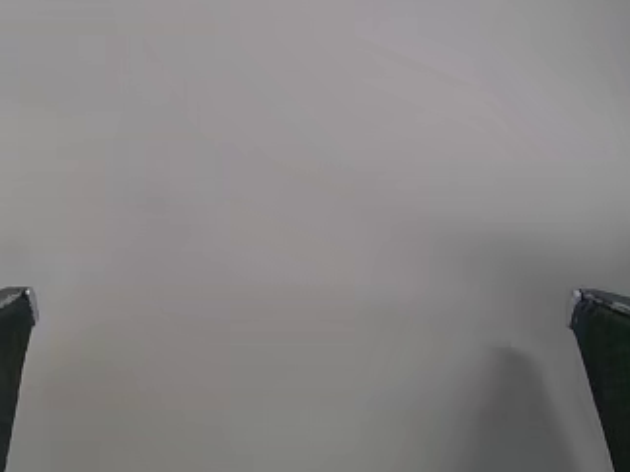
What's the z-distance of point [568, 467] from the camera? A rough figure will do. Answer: The depth is 0.11 m.
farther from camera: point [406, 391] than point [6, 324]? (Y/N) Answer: Y
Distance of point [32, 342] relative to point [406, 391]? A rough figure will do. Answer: 0.06 m
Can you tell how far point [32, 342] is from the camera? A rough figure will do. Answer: Its depth is about 0.11 m.
